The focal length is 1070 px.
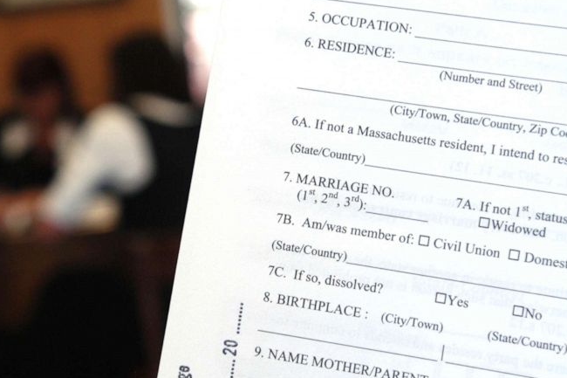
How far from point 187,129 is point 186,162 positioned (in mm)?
73

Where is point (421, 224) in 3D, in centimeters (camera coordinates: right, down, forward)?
(8, 2, 61)

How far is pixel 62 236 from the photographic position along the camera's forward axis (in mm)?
2529

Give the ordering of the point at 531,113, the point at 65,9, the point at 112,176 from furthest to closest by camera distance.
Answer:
the point at 65,9 > the point at 112,176 > the point at 531,113

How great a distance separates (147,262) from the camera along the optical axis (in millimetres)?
1804

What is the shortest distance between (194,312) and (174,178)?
1741 millimetres

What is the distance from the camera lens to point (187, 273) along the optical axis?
0.62 m

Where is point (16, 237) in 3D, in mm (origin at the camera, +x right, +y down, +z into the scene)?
(-647, 119, 2566)

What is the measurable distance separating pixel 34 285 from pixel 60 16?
2.29m

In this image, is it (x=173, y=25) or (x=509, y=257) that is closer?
(x=509, y=257)

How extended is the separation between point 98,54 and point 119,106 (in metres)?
2.30

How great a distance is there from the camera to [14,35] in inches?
181

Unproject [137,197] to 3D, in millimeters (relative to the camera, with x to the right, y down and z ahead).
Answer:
(-325, 20, 2370)

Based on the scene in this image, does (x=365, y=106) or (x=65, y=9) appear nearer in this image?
(x=365, y=106)

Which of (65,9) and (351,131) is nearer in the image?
(351,131)

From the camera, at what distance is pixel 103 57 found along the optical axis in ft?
15.3

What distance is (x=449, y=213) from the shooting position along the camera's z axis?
61cm

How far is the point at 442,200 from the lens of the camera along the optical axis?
2.01ft

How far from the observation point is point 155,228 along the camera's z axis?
2408 millimetres

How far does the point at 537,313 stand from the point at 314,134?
6.3 inches

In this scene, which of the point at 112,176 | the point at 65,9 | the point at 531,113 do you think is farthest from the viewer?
the point at 65,9

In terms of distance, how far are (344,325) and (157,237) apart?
5.24 ft

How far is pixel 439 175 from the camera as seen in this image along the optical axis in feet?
2.02
